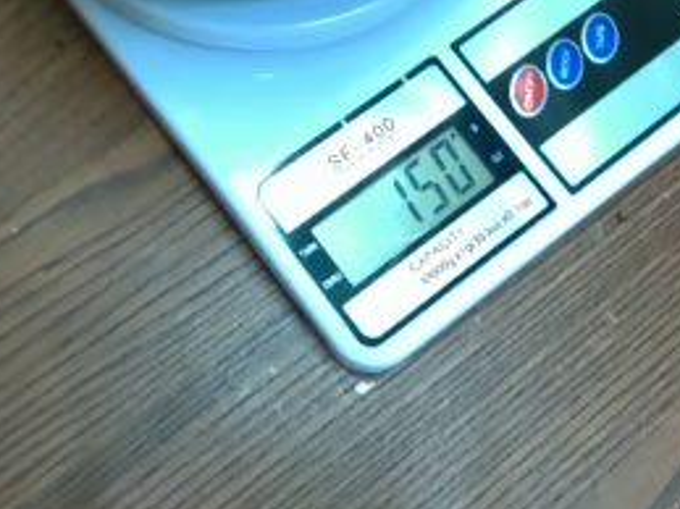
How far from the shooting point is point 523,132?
0.245 m

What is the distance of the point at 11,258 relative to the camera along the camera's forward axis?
0.246 meters

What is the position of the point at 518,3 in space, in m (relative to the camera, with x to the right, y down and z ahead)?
(0.053, -0.075, 0.252)

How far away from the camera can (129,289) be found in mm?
246

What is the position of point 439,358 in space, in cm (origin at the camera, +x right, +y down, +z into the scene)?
(2.8, 2.9, 24.5)

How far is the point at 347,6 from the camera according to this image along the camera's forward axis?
23.1 cm

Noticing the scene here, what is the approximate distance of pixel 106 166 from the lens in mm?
255

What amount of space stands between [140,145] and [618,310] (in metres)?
0.150

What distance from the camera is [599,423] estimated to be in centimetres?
24.2

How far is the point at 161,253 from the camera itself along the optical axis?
249 millimetres

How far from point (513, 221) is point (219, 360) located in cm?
9.1

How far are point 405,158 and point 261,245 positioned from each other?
0.155 feet

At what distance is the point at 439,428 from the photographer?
24.0 centimetres

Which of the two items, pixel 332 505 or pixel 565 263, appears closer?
pixel 332 505

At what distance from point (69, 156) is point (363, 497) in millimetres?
132

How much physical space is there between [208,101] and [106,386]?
0.085 metres

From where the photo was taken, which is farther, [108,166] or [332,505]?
[108,166]

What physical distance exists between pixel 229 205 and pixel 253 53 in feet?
0.148

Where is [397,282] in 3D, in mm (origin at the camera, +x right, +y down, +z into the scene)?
(15, 7, 233)

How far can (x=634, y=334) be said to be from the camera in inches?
9.82
